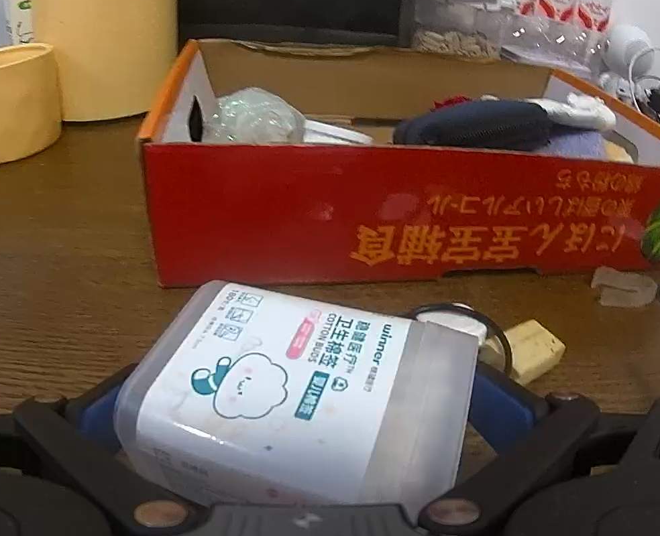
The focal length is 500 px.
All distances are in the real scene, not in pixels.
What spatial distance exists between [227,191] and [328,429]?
11.7cm

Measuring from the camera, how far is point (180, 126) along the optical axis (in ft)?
0.773

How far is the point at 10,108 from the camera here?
0.301m

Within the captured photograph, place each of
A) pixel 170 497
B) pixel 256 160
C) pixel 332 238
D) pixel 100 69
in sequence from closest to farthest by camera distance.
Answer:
pixel 170 497
pixel 256 160
pixel 332 238
pixel 100 69

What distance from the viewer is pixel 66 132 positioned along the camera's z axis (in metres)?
0.371

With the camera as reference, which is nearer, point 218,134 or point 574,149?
point 574,149

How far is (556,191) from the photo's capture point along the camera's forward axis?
21.6cm

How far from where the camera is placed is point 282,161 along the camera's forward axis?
0.187 m

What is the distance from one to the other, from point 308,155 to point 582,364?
0.148m

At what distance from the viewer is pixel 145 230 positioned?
0.258m

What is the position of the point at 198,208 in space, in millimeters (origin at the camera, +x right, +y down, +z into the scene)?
(-52, -24, 195)

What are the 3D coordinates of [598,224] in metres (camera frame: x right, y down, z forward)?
(0.140, -0.021, 0.234)

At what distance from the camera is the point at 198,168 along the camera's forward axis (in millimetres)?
184

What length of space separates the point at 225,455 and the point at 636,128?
0.360 metres

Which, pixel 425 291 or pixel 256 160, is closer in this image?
pixel 256 160

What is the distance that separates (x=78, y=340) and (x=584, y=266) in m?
0.255

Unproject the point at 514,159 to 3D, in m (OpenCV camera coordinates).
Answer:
(0.080, -0.046, 0.201)

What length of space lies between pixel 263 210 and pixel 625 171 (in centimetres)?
17.7

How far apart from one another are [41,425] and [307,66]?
0.362 meters

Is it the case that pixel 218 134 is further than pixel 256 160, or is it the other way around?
pixel 218 134

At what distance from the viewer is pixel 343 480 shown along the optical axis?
9.6 centimetres

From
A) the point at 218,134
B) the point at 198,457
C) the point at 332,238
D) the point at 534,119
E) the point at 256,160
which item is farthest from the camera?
the point at 218,134

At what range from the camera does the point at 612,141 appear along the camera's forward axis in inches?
13.39
